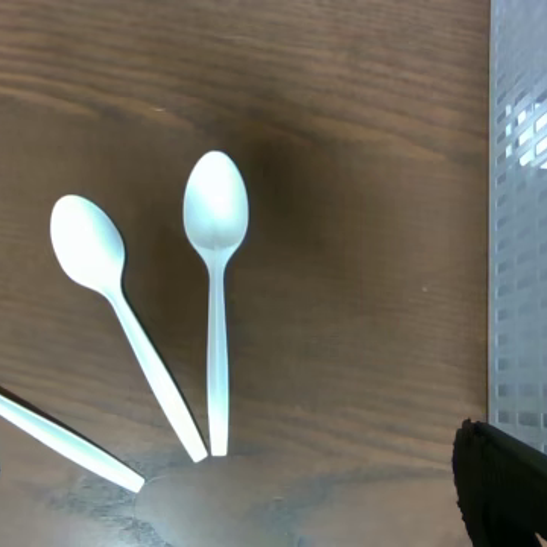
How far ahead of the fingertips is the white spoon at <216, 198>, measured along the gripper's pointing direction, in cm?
20.4 centimetres from the fingertips.
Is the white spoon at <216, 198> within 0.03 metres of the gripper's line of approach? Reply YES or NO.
YES
